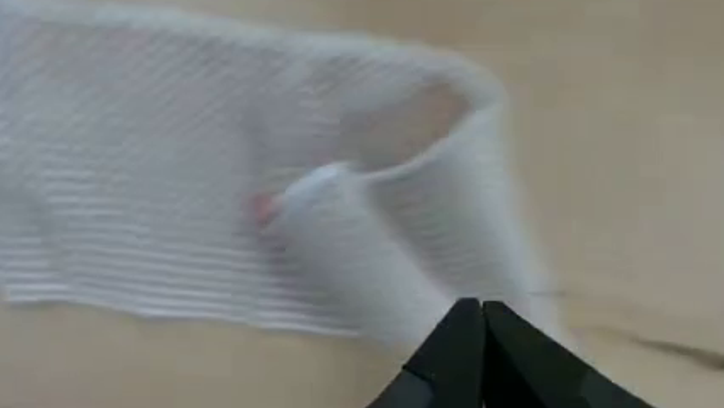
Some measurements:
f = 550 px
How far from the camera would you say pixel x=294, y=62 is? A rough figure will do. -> 13 cm.
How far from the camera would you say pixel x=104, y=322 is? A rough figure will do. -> 15 cm.
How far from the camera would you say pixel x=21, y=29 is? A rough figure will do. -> 13 cm.
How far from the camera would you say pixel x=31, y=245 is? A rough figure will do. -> 15 cm.
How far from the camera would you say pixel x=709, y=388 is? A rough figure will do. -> 15 cm.
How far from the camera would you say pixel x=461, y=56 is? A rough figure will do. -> 12 cm.
